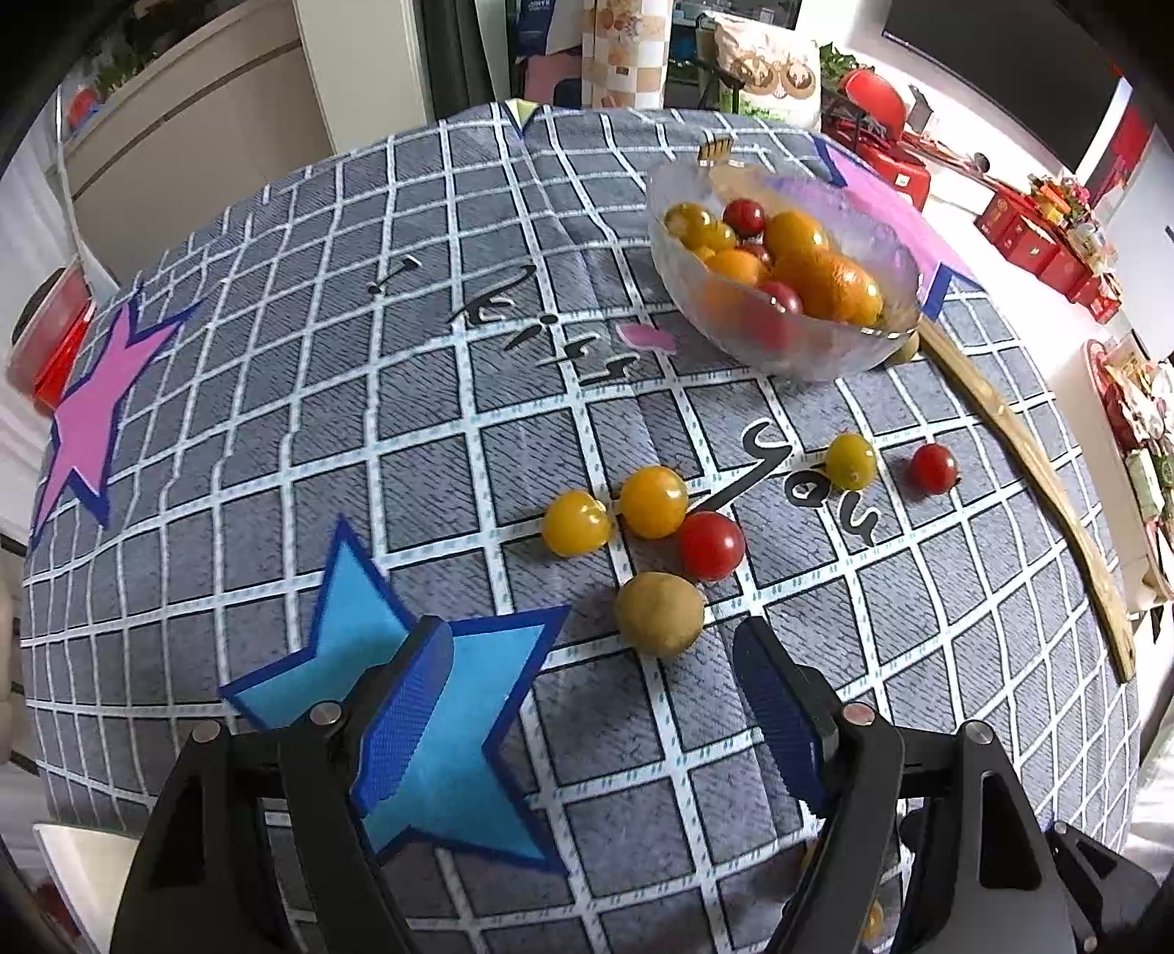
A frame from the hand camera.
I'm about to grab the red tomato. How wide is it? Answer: 2.1 centimetres.
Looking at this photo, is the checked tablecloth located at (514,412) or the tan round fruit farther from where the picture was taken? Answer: The checked tablecloth.
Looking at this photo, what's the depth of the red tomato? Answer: 13.0 centimetres.
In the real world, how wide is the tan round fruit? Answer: 2.6 centimetres.
